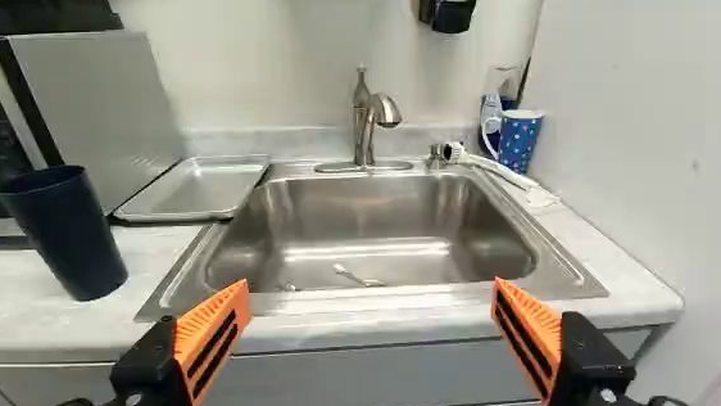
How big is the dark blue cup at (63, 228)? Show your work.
Actual size ≈ 18.1 cm
Opposite edges: (35, 171), (98, 297)
Apparent size = √((98 − 35)² + (297 − 171)²) = 141 px
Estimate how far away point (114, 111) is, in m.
0.58
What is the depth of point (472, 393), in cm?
46.2
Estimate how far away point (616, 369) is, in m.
0.11
